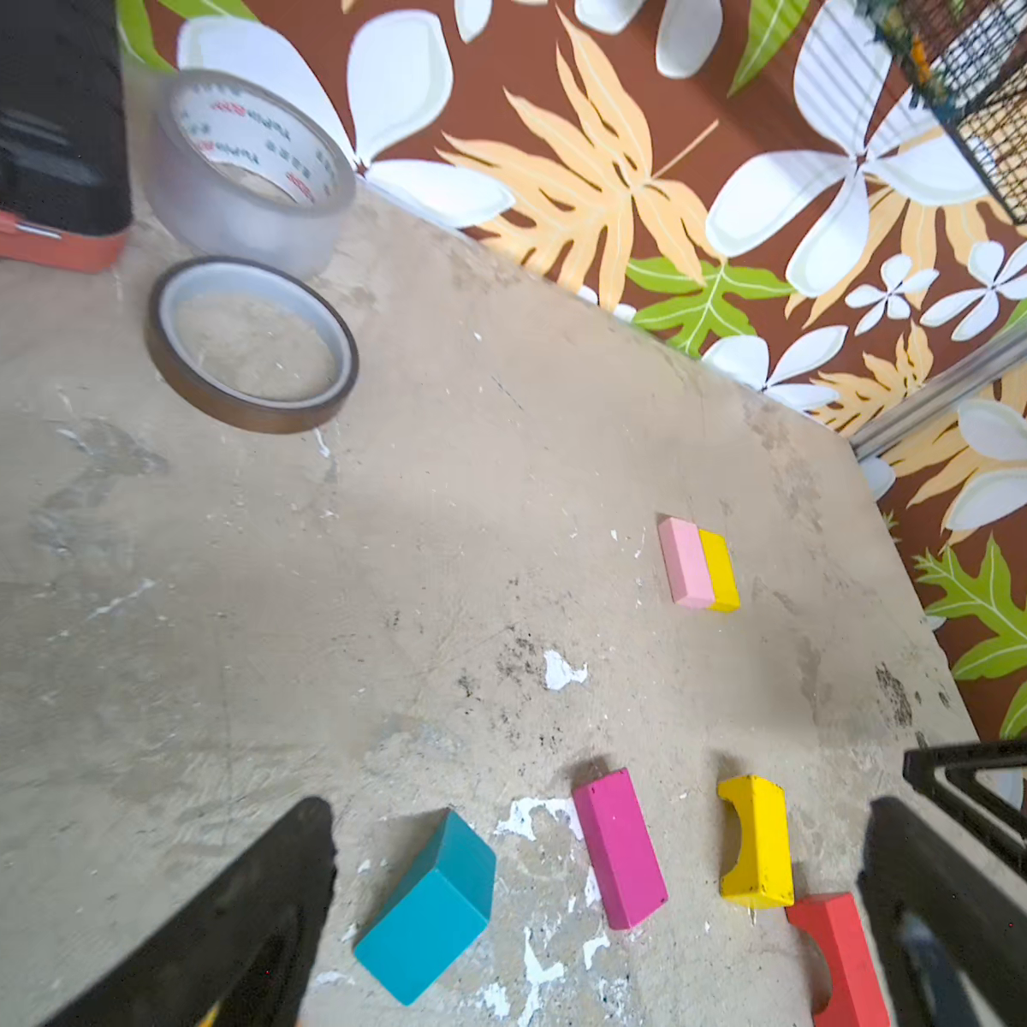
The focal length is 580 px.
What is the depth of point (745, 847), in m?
0.32
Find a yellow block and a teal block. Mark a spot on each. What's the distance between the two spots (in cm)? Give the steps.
Yellow block: at (754, 886), depth ~ 30.6 cm
Teal block: at (435, 914), depth ~ 21.2 cm
Offset in the image plane ~ 15.0 cm
Depth offset = 30.6 - 21.2 = 9.4 cm
Distance = sqrt(offset in the image plane**2 + depth offset**2) = sqrt(15.0**2 + 9.4**2) = 17.7 cm
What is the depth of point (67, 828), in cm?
18.0
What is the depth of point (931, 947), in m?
0.08
